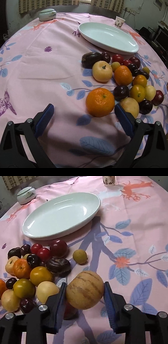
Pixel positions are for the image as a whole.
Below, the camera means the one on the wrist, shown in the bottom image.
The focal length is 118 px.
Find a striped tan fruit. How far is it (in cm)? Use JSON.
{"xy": [85, 290], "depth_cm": 9.9}
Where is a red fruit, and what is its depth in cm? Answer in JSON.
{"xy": [70, 310], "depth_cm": 14.5}
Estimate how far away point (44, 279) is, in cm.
19.2
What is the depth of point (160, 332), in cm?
4.8
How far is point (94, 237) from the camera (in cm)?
26.5
